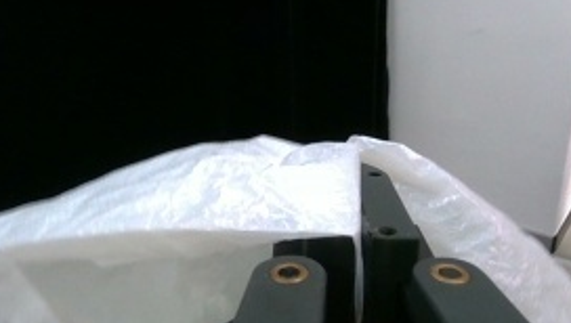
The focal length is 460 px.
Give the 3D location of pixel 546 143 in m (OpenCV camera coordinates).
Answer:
(0.949, -0.065, 1.620)

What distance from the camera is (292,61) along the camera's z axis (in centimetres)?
156.3

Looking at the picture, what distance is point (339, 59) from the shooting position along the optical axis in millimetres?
1612

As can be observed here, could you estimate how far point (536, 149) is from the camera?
1.646 m

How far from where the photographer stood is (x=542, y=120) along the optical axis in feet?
5.272

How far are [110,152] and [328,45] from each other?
81.1 cm

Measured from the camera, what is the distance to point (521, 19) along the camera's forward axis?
61.34 inches

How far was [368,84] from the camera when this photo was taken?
162.0 centimetres

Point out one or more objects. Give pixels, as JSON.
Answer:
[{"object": "film", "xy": [175, 227]}]

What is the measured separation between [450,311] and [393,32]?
189.9 cm

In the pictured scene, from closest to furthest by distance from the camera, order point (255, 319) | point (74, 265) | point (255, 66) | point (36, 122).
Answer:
point (255, 319) → point (74, 265) → point (36, 122) → point (255, 66)

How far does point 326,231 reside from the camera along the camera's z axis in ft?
0.275

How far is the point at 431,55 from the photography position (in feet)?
5.811

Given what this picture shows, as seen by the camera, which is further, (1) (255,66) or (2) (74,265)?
(1) (255,66)

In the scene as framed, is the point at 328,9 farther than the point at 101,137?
Yes

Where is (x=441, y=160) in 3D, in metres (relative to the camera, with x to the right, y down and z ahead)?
(0.643, -0.004, 1.854)

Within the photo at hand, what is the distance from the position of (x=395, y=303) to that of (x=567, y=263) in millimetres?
1870

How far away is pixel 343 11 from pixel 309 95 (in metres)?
0.314
